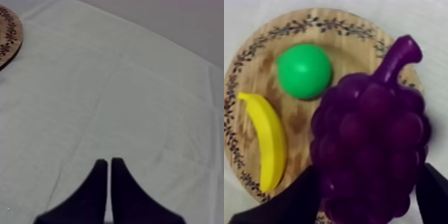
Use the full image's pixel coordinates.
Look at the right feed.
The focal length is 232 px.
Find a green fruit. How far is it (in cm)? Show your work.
Position in the image: (304, 70)
Endpoints: (277, 76), (331, 67)
Apparent size = sqrt((331 - 277)**2 + (76 - 67)**2) = 55 px
Actual size ~ 6.8 cm
Distance = focal length * actual size / apparent size = 232 * 6.8 / 55 = 28.7 cm
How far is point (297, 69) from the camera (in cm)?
26.0
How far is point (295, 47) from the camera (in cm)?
27.0
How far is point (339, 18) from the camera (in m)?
0.304
